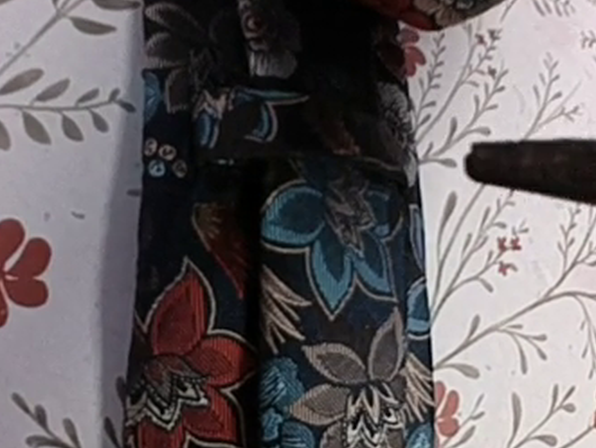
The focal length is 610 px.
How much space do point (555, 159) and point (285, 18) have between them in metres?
0.069

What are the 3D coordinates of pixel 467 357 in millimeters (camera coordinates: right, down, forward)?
(40, 32, 140)

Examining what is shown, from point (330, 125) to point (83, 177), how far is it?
45 millimetres

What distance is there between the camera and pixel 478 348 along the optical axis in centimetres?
14.2

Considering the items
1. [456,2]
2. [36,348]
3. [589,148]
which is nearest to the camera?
[589,148]

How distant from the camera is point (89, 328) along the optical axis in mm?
99

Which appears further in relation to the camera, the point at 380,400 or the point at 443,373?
the point at 443,373

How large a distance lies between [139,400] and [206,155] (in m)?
0.041

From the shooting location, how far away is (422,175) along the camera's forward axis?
142mm

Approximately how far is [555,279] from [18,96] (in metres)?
0.142

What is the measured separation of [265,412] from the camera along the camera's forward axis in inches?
3.93

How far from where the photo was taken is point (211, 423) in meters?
0.101

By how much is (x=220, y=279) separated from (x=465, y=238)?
2.71 inches

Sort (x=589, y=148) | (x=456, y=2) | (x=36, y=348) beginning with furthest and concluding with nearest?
(x=456, y=2) > (x=36, y=348) > (x=589, y=148)

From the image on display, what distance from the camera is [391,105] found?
128 millimetres

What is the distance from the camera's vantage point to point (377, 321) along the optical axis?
11.2cm

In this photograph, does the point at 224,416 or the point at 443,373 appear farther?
the point at 443,373

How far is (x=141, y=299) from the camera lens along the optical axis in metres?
0.095

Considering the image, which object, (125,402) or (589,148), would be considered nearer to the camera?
(589,148)

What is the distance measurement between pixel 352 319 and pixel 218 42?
0.058 meters

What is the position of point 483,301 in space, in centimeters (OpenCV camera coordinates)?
(4.6, 1.9, 14.5)

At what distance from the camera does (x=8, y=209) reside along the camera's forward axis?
0.096 metres

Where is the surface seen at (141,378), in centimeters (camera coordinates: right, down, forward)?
(-2.5, 2.5, 9.5)
